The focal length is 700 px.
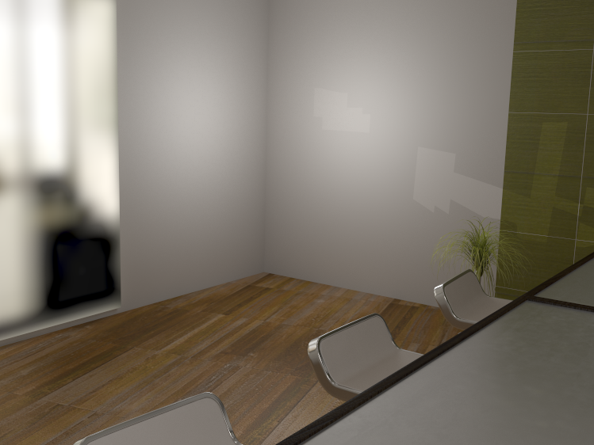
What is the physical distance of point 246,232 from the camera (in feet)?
20.2

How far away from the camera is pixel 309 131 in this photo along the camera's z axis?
598 cm

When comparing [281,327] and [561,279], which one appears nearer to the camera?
[561,279]

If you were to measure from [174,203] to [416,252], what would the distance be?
192cm

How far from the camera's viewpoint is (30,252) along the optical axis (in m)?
4.38

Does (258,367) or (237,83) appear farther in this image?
(237,83)

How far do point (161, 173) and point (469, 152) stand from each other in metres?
2.28

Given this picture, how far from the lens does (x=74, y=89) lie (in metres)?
4.51

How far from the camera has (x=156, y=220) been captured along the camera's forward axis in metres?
5.27

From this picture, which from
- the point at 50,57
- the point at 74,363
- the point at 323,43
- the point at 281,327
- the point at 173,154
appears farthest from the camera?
the point at 323,43

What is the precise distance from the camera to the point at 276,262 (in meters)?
6.35

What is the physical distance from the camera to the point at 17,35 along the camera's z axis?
4.13 meters

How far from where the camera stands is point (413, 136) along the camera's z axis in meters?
5.43

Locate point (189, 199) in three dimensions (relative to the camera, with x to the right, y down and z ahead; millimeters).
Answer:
(-853, -179, 5530)

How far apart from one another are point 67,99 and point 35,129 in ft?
1.02

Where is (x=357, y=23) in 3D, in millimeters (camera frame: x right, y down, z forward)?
(475, -1579, 5590)

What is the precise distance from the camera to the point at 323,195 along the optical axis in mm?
5971

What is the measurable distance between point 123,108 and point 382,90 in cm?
201

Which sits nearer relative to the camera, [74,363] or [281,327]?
[74,363]

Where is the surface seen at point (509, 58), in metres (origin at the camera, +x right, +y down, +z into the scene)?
(1.47, -1.13, 4.94)

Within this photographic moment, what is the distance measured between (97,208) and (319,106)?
2.11 metres

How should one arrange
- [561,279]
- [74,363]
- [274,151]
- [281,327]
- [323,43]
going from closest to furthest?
[561,279] < [74,363] < [281,327] < [323,43] < [274,151]

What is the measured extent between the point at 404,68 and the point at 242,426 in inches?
125
